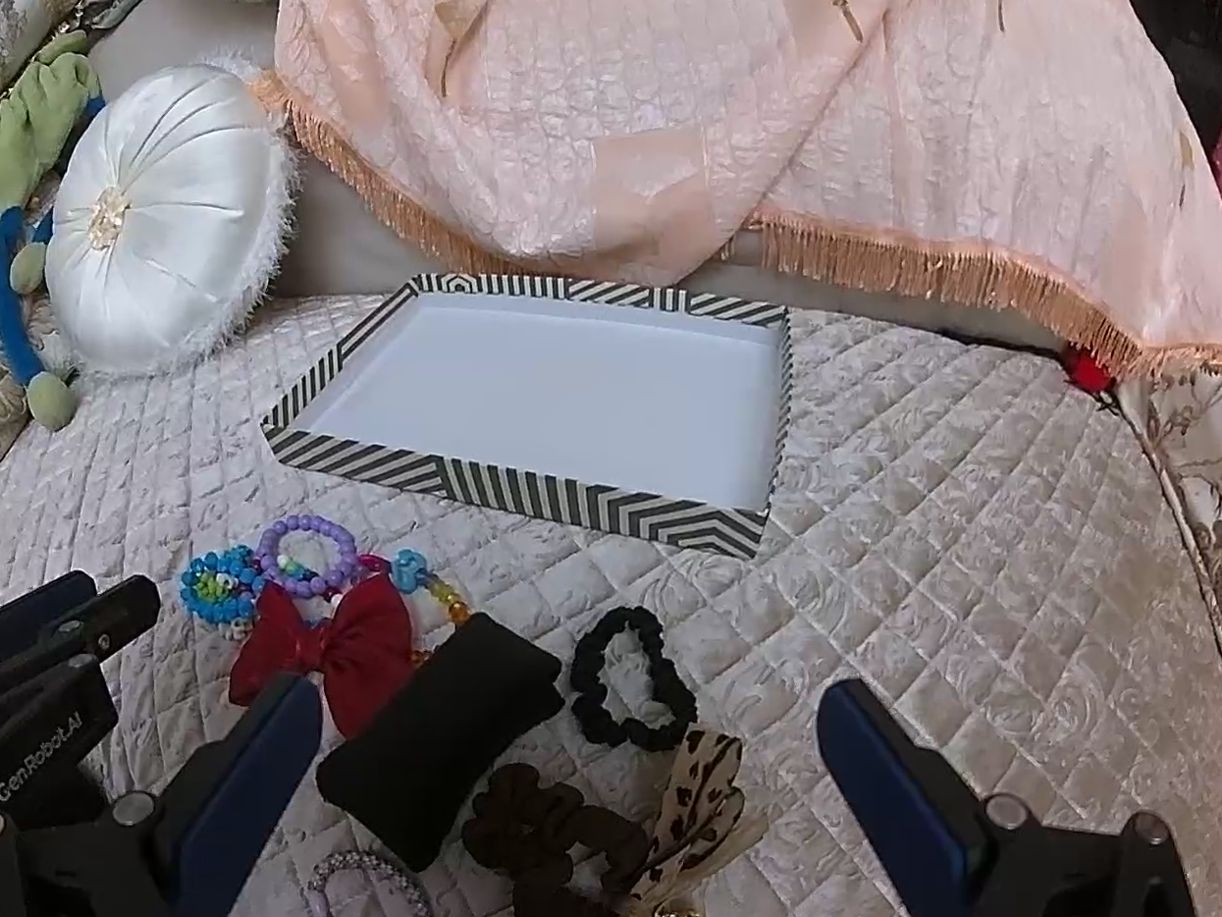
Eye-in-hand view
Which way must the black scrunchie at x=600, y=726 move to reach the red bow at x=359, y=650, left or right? Left.
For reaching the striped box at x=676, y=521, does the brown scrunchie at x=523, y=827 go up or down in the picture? Up.
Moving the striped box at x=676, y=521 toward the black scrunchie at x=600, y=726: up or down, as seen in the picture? Down.
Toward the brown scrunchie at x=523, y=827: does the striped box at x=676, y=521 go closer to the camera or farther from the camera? Closer.
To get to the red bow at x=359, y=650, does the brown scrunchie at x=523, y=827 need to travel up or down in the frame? Up.
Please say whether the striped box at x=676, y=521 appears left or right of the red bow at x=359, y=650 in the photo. Right.
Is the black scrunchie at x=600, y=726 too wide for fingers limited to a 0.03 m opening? Yep.
